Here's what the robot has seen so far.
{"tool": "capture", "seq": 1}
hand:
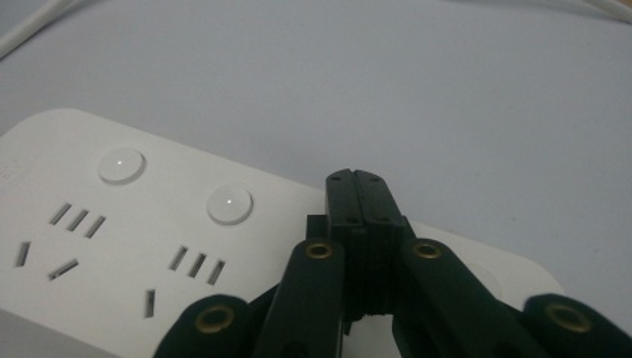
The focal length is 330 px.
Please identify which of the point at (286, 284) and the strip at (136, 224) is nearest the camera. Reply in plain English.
I'd say the point at (286, 284).
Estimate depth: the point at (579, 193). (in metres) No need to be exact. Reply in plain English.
That's 0.16 meters.
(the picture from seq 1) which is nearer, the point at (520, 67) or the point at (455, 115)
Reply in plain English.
It looks like the point at (455, 115) is nearer.
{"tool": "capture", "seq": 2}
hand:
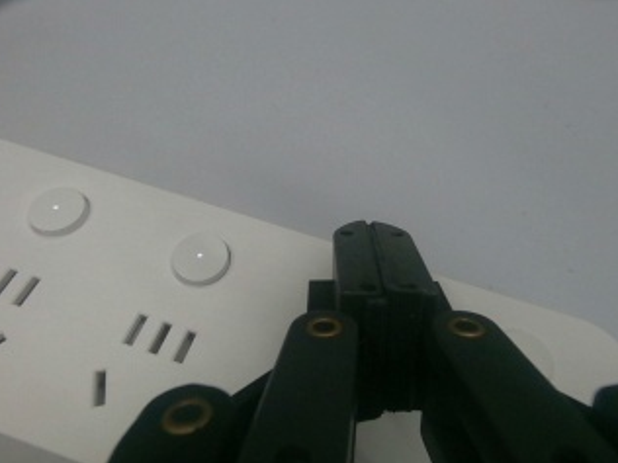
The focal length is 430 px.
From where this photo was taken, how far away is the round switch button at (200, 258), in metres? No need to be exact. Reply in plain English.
Roughly 0.11 meters from the viewpoint.
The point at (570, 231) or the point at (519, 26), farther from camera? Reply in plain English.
The point at (519, 26), it's more distant.
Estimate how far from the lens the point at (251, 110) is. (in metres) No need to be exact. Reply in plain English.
I'd estimate 0.18 meters.
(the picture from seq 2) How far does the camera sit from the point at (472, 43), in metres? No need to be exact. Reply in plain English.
About 0.22 meters from the camera.
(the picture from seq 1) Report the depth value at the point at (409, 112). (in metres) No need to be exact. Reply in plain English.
It's roughly 0.18 meters from the lens.
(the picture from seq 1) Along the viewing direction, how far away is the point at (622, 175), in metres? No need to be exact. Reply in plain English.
Depth: 0.17 meters.
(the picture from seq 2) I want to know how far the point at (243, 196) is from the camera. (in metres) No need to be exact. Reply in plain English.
The camera is 0.16 meters from the point at (243, 196).
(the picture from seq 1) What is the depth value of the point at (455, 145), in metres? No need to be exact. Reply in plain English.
0.17 meters.
